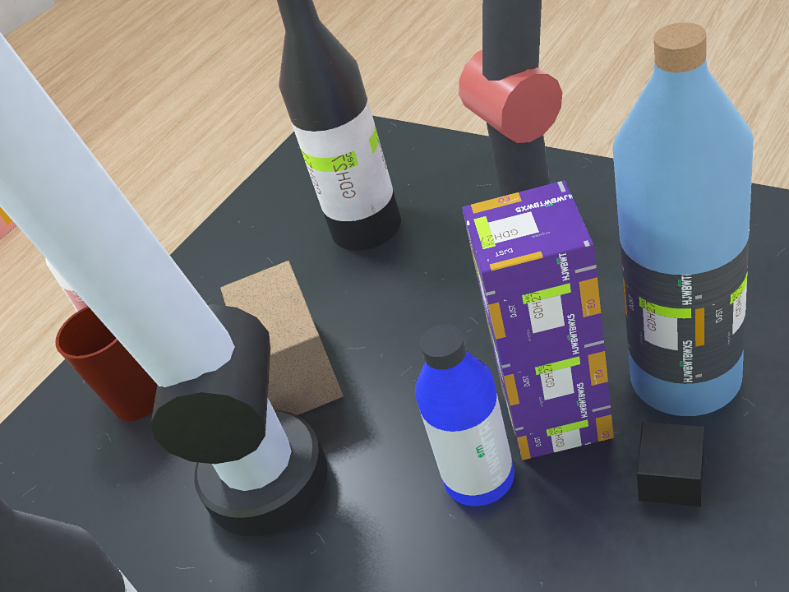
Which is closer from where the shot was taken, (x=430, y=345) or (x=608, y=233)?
(x=430, y=345)

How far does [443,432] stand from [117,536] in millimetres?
306

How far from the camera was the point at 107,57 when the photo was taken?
2893mm

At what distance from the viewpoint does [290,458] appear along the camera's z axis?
2.493ft

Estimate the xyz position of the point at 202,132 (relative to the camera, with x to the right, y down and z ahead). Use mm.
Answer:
(-497, -422, 2458)

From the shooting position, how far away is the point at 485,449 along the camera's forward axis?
687mm

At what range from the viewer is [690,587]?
2.126 ft

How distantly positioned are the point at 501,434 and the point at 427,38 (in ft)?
6.605

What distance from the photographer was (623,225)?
0.653 meters

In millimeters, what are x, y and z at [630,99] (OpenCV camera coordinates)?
(535, -446, 2150)

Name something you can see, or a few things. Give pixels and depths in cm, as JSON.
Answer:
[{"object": "box", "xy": [543, 316], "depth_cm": 64.6}]

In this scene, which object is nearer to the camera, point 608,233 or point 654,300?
point 654,300

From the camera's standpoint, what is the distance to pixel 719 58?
218.5 centimetres

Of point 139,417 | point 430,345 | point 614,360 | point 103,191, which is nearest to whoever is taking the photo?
point 103,191

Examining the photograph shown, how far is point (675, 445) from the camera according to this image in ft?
2.258

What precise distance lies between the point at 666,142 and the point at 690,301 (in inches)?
5.04

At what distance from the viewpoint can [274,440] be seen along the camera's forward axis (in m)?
0.733

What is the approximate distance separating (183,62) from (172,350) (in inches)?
90.24
